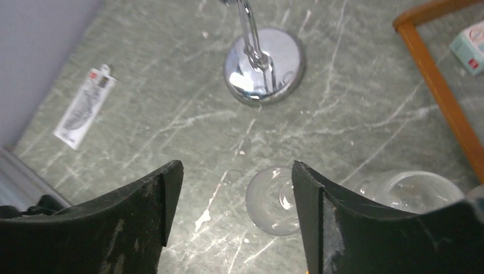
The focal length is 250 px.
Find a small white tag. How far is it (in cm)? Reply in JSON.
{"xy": [96, 87], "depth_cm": 54.9}
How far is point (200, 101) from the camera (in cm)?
47.2
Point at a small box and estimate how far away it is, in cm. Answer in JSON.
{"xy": [468, 43], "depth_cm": 32.2}
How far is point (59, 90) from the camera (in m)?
0.583
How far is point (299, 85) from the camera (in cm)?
42.5
